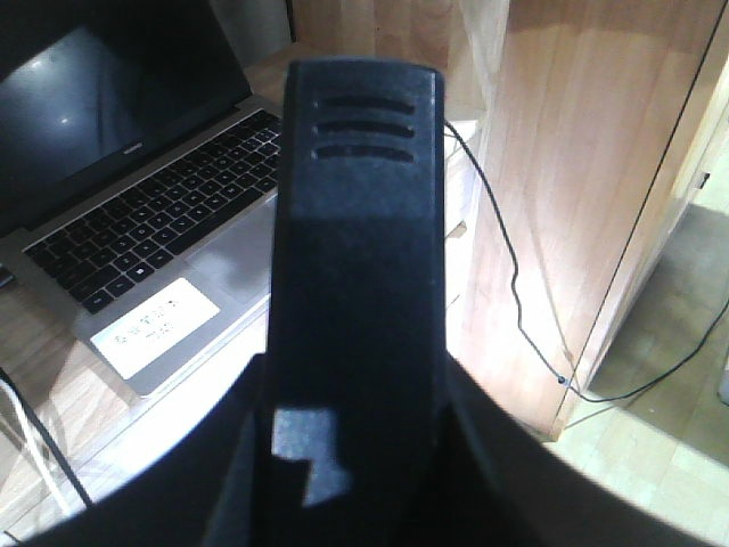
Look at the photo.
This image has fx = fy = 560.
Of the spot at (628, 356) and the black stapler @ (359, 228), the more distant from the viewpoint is the spot at (628, 356).
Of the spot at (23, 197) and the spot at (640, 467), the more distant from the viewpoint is the spot at (640, 467).
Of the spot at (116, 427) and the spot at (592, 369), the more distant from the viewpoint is the spot at (592, 369).
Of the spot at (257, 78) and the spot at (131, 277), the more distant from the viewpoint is the spot at (257, 78).
